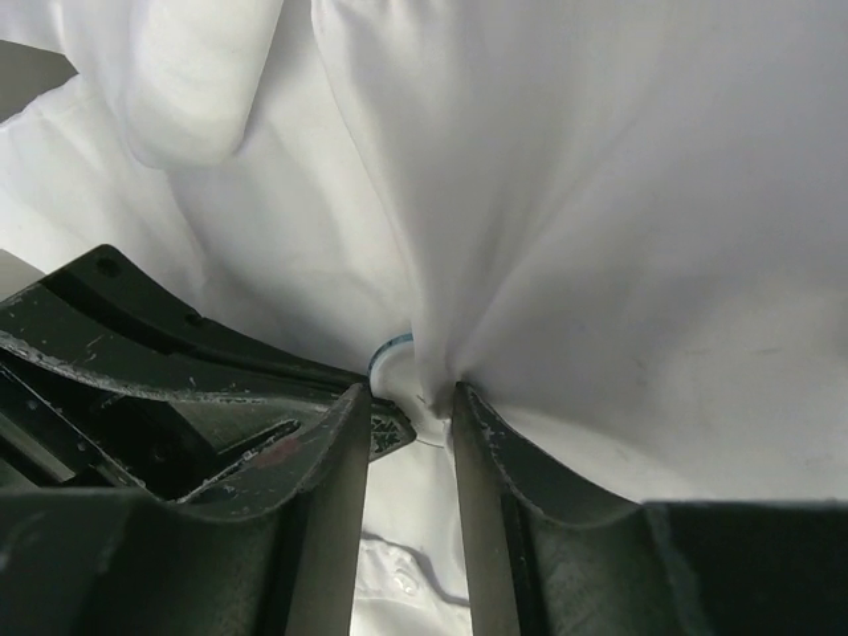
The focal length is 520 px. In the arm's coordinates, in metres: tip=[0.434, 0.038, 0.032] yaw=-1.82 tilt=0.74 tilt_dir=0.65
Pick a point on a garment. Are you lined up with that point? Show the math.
Garment: pixel (587, 195)
Going straight down, the gripper lands at: (417, 388)
Gap right in the image ≈ 0.041 m
Gap up in the image ≈ 0.061 m
Image right, in the arm's axes = (cos(yaw), sin(yaw)) = (cos(-1.82), sin(-1.82)) = (-0.247, -0.969)
Image up, in the arm's axes = (-sin(yaw), cos(yaw)) = (0.969, -0.247)
Move = gap right × image right + gap up × image up = 0.041 × (-0.247, -0.969) + 0.061 × (0.969, -0.247) = (0.049, -0.055) m
Goal = tip + move = (0.434, 0.038) + (0.049, -0.055) = (0.483, -0.017) m
Length of the move = √(0.049² + (-0.055)²) = 0.074 m
Lined up (within 0.02 m)? 0.074 ≥ 0.02, so no
